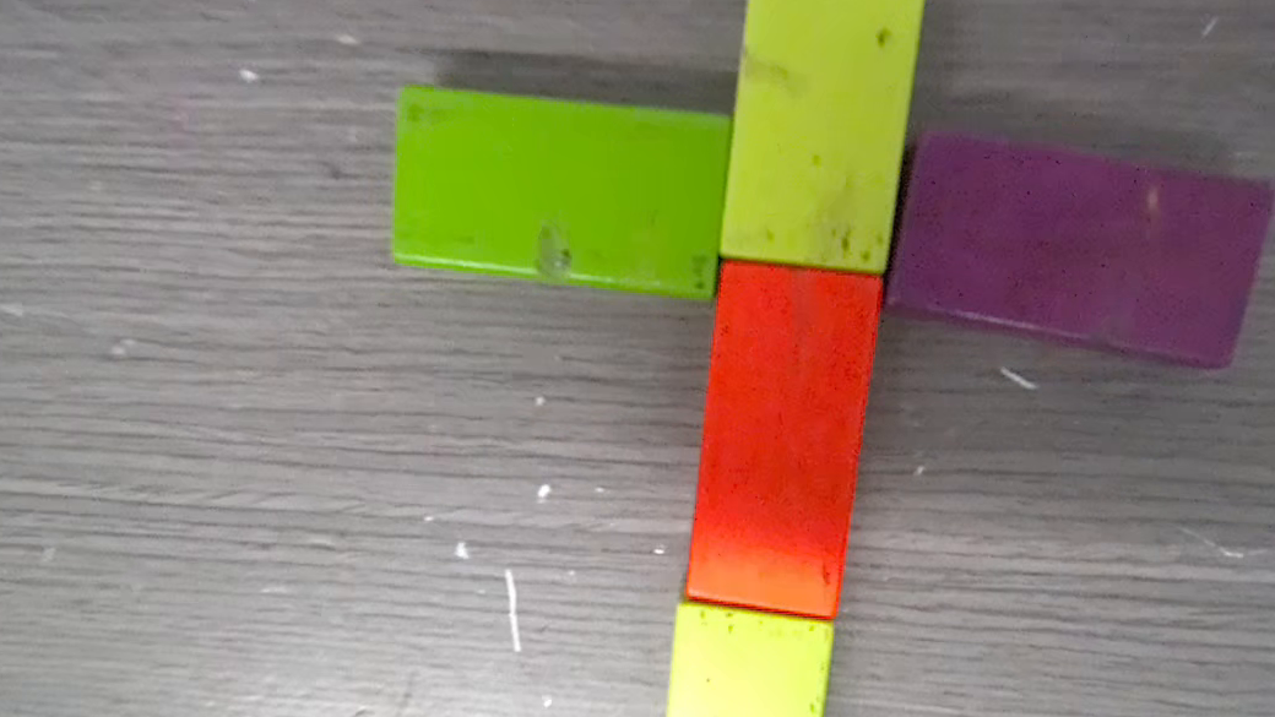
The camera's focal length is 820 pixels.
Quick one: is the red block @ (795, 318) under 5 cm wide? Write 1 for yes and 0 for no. 1
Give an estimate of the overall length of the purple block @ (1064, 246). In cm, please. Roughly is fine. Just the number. 6
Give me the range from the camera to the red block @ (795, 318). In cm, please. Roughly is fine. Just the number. 14
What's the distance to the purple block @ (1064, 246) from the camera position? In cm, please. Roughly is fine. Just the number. 14
